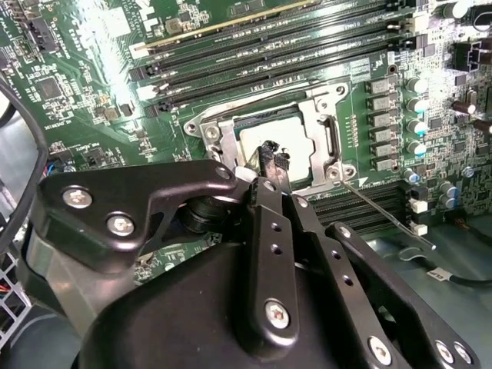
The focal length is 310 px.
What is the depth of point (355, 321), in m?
0.071
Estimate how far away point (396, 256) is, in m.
0.223
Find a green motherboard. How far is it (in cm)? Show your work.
Position in the image: (364, 88)
Endpoints: (35, 116), (486, 116)
Size in pixels = 486 - 35 = 451 px
Actual size ≈ 28.4 cm
Distance from the camera = focal length · actual size / size in pixels = 310 · 28.4 / 451 = 19.5 cm
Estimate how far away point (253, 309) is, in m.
0.062
